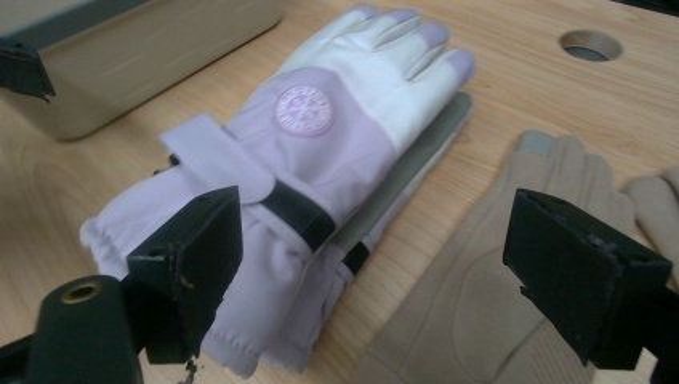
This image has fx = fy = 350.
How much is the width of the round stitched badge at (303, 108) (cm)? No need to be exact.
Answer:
3 centimetres
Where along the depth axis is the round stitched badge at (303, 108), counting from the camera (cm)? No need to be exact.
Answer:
17 centimetres
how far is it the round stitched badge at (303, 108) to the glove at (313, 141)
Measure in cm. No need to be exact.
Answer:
2 centimetres
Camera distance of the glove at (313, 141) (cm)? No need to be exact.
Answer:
17 centimetres
